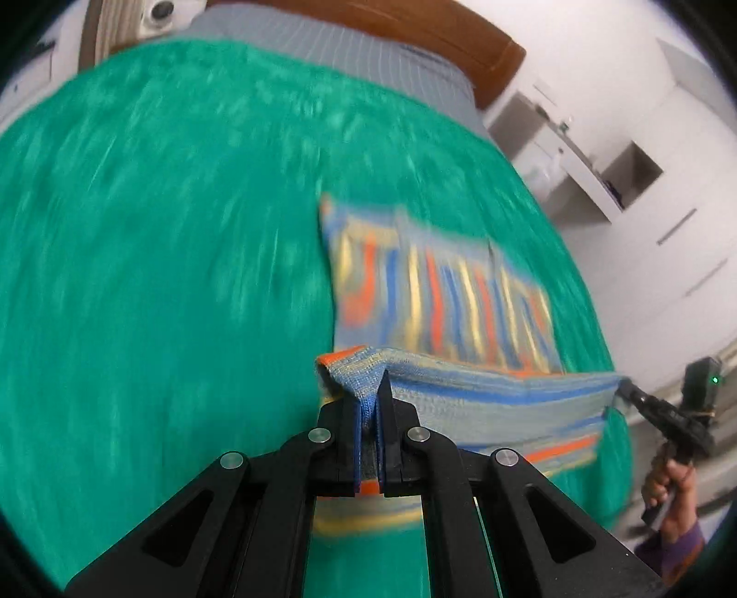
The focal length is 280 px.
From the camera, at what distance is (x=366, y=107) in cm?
54.1

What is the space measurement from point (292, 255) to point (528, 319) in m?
0.330

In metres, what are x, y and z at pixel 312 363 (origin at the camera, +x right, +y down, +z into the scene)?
(-0.038, 0.043, 0.207)

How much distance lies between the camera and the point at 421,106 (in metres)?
0.736

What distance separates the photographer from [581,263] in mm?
1851

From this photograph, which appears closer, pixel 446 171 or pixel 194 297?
pixel 194 297

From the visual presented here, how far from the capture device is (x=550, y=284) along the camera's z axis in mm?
466

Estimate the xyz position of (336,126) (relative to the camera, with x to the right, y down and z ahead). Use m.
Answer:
(-0.048, -0.313, 0.422)

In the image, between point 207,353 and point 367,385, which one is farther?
point 207,353

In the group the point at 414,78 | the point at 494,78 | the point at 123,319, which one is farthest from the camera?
the point at 494,78

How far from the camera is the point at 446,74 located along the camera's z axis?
1.026m

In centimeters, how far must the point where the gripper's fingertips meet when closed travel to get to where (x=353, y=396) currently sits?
3.5

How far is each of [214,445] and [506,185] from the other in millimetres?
794

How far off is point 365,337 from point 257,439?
11.9cm

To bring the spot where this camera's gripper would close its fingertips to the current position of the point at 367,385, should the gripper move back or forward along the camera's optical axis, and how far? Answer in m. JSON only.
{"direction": "back", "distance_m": 0.030}

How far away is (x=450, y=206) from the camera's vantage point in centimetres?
42.7

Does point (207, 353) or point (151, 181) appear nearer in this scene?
point (207, 353)

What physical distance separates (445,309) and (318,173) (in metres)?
0.226

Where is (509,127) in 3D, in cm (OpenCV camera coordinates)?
(92.8, -113.9, 137.5)

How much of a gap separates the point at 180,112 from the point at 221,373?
0.398m

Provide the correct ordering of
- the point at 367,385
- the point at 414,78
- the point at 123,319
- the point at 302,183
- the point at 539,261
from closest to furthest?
the point at 367,385 → the point at 123,319 → the point at 302,183 → the point at 539,261 → the point at 414,78

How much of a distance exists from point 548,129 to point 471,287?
152.8cm

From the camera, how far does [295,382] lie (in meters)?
0.194

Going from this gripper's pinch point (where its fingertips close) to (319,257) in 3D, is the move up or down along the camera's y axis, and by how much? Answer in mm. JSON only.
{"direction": "up", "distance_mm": 80}

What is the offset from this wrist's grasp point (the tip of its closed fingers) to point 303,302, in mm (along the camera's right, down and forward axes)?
(-50, -37, 99)

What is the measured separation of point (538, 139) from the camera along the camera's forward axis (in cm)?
117.3

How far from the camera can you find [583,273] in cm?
182.8
